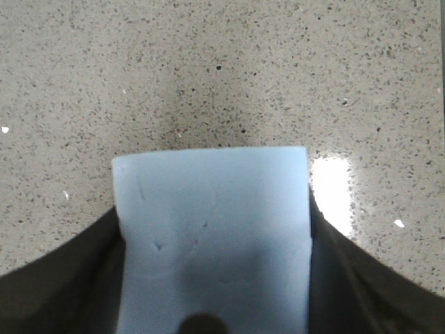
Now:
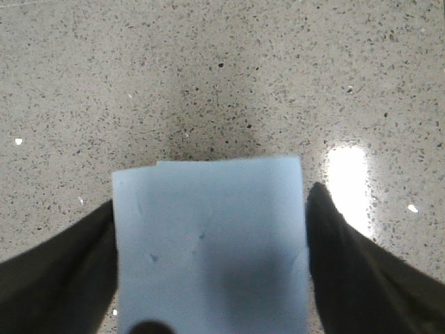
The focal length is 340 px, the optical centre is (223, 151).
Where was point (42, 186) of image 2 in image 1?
[26, 177]
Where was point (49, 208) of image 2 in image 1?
[32, 201]
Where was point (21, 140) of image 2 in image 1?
[7, 129]
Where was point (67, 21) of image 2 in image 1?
[65, 10]
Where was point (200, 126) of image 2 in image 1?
[194, 127]
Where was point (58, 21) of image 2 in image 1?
[55, 9]
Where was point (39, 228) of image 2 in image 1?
[20, 221]
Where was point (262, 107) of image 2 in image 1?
[257, 113]
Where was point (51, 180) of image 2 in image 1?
[37, 172]
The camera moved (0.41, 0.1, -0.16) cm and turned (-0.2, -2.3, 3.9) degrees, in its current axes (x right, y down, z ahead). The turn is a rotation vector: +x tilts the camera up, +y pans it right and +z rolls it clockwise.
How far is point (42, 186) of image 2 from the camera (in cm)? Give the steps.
Match in image 1: (26, 177)
Lens distortion: small
Corrected for the turn = (26, 177) rotated by (0.2, 2.3, -3.9) degrees = (46, 188)
Disparity in x = 46 - 42 = 4 px, too small to triangulate
Depth by eye ≈ 24.8 cm
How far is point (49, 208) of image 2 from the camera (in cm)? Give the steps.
Match in image 1: (32, 201)
Lens distortion: small
Corrected for the turn = (32, 201) rotated by (0.2, 2.3, -3.9) degrees = (53, 211)
Disparity in x = 53 - 49 = 4 px, too small to triangulate
Depth by eye ≈ 24.4 cm
